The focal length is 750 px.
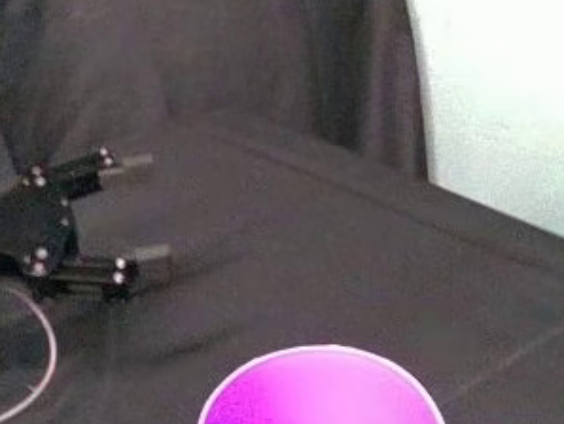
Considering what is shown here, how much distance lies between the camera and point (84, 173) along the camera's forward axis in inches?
17.51

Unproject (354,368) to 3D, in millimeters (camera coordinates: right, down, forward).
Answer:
(16, 34, 162)

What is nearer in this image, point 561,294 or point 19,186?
point 19,186

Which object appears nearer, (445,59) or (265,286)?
(265,286)

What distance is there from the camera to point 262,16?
90.8cm

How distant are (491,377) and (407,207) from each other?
0.716ft

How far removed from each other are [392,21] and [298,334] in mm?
627

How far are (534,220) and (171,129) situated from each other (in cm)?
46.3

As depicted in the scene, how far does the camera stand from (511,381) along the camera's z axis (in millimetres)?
397

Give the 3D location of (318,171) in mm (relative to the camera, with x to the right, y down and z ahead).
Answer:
(34, -37, 693)

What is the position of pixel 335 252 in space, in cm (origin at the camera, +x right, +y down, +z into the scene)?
(4.0, 3.1, 55.4)

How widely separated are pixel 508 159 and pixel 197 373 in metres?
0.623

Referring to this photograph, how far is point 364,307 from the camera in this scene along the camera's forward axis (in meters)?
0.484

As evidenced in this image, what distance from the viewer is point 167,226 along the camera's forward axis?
644mm

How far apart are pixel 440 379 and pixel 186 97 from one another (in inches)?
22.95

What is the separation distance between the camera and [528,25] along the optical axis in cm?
84.0

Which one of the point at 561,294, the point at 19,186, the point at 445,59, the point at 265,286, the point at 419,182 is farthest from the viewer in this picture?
the point at 445,59

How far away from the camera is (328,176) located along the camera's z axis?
677mm

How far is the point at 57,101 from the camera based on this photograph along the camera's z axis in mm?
843

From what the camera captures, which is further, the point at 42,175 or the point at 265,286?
the point at 265,286

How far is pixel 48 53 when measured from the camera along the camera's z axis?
2.695ft

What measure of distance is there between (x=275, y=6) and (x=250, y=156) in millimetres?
248

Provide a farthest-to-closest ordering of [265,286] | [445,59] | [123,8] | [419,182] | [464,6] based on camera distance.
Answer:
[445,59], [464,6], [123,8], [419,182], [265,286]
